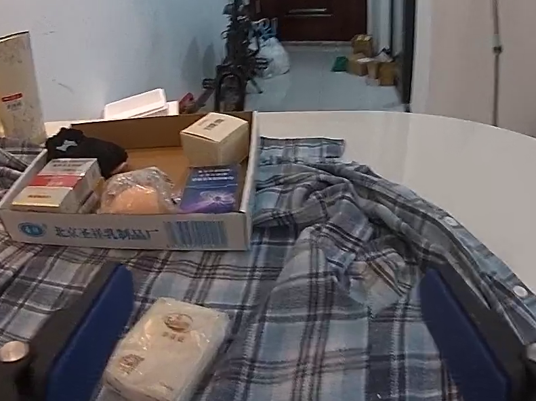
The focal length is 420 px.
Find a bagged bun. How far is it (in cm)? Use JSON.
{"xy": [135, 196], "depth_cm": 34.0}
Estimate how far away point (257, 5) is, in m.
4.067
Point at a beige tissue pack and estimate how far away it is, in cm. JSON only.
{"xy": [165, 355], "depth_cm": 21.7}
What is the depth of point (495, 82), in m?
1.391
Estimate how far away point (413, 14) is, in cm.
236.7
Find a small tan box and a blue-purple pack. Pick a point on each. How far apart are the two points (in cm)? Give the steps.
Small tan box: pixel (216, 136), depth ≈ 41.5 cm
Blue-purple pack: pixel (214, 186), depth ≈ 37.7 cm
Difference across the image ≈ 4.8 cm
Depth difference = 41.5 − 37.7 = 3.8 cm
Total distance = √(difference across the image² + depth difference²) = √(4.8² + 3.8²) = 6.1 cm
